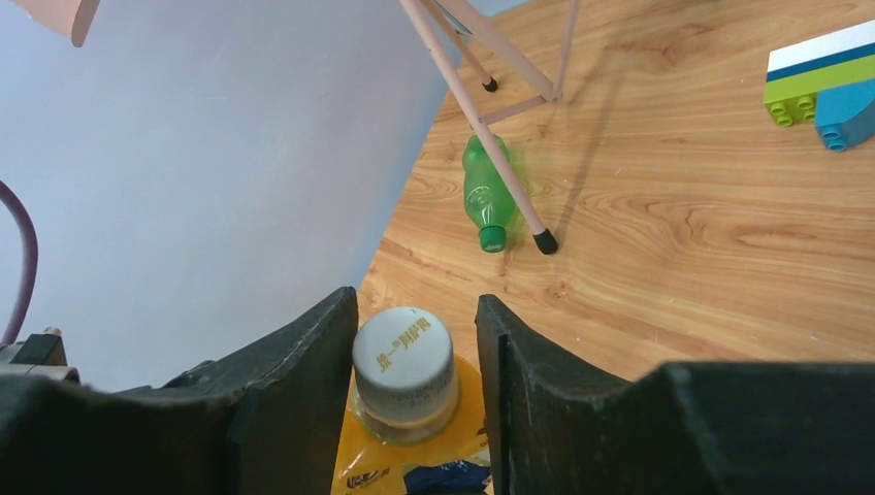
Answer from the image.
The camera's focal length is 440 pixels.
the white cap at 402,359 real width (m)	0.028
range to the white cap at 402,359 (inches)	4.9
